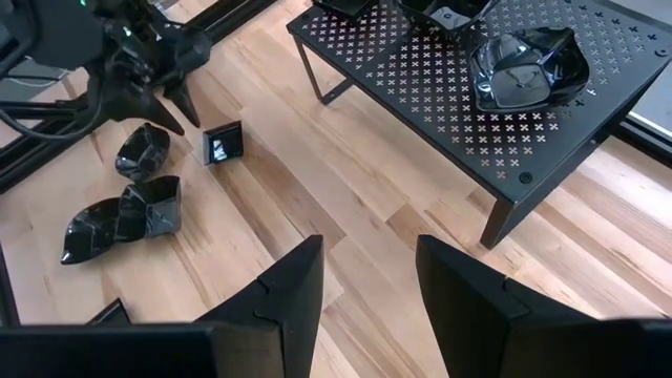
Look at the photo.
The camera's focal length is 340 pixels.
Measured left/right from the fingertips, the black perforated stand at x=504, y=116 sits 12.9 cm right.
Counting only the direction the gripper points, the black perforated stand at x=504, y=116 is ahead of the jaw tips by 20.1 cm.
